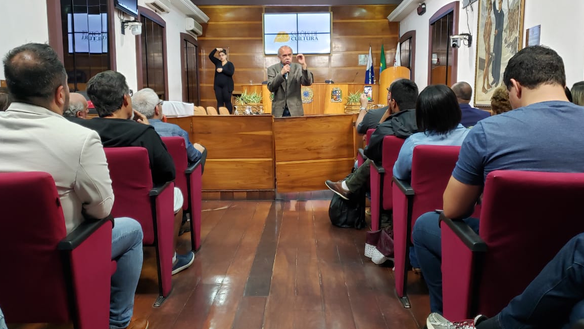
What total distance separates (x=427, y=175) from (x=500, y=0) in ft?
13.6

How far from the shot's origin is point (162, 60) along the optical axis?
8025 millimetres

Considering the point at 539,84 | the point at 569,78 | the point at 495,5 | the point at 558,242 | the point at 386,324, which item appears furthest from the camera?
the point at 495,5

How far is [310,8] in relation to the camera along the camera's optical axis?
1034cm

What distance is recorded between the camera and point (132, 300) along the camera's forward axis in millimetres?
1720

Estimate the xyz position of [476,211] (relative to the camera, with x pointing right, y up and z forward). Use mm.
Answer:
(822, -211, 1904)

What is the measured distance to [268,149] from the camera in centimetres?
420

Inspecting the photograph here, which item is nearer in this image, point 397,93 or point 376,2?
point 397,93

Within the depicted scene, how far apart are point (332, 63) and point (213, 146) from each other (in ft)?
23.3

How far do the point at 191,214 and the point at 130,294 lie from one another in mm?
1033

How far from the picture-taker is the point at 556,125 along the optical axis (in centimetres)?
113

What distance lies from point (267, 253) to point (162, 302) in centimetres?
86

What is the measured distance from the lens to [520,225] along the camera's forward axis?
42.1 inches

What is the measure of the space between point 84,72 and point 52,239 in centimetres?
462

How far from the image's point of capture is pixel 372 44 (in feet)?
34.7

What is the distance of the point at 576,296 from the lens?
90cm

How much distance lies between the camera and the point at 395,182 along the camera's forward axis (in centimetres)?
207

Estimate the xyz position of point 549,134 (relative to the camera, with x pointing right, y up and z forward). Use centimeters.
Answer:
(67, 8, 112)

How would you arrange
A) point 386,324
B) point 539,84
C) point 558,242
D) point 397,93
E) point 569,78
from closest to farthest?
point 558,242, point 539,84, point 386,324, point 397,93, point 569,78

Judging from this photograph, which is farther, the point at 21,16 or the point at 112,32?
the point at 112,32

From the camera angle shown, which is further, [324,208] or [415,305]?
[324,208]

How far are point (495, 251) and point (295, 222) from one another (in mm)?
2400

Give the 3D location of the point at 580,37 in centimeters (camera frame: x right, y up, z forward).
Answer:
(231, 102, 343)
